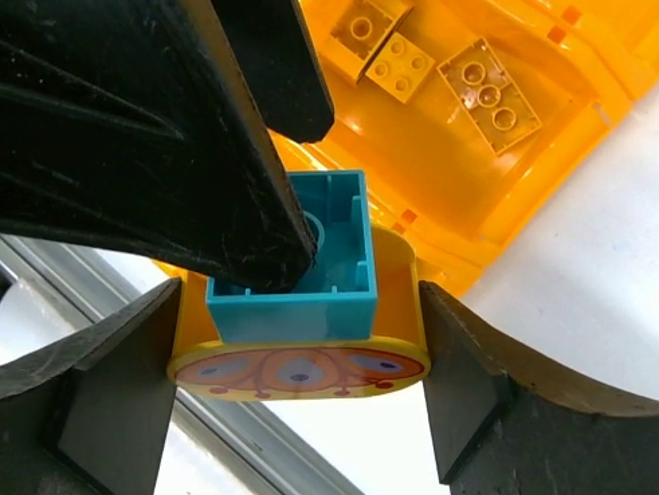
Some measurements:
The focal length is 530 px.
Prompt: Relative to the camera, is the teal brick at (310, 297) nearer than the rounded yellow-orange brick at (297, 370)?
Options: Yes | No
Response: Yes

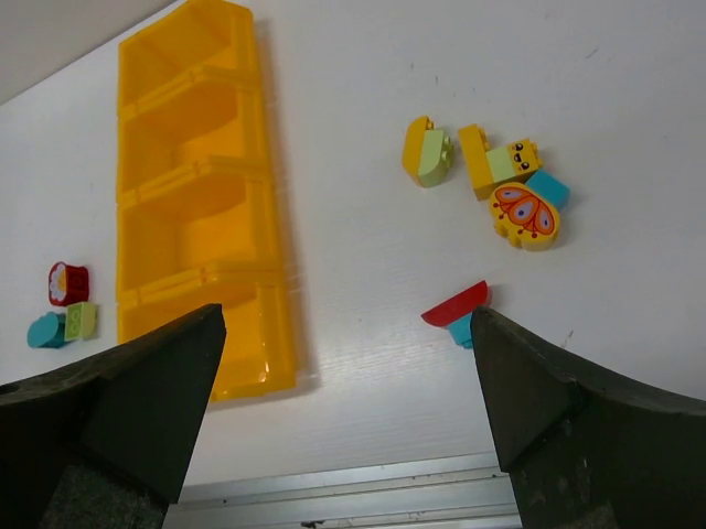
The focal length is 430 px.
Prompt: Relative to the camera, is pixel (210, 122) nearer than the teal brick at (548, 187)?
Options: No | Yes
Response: No

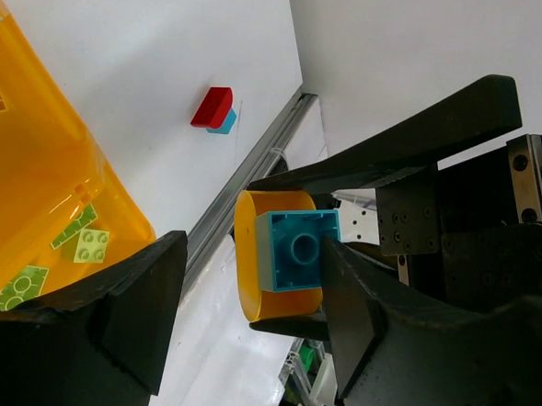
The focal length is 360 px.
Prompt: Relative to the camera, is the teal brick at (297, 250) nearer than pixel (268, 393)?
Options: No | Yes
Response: Yes

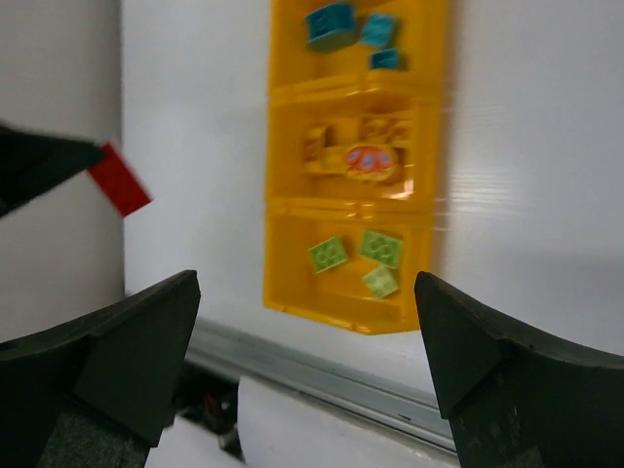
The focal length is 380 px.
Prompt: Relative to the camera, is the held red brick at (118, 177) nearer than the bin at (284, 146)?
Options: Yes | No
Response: Yes

